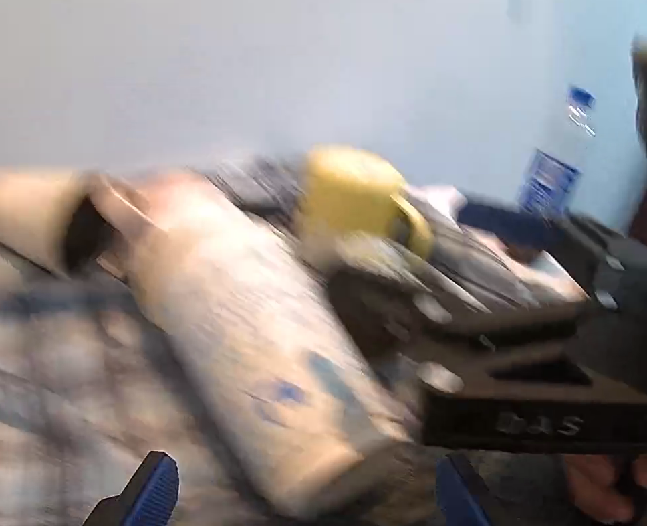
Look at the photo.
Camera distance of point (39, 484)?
14.7cm.

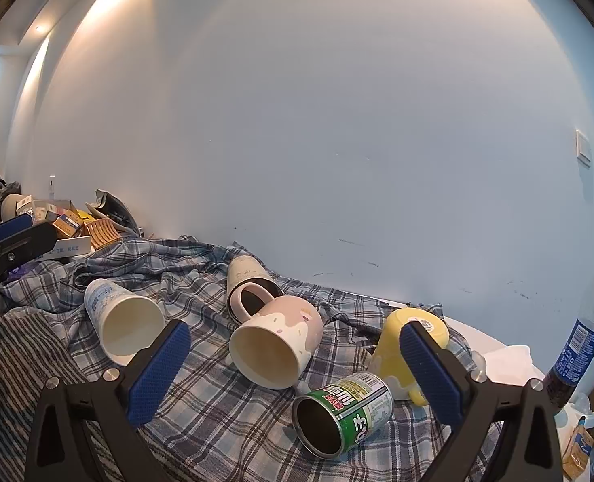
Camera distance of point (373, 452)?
16.2cm.

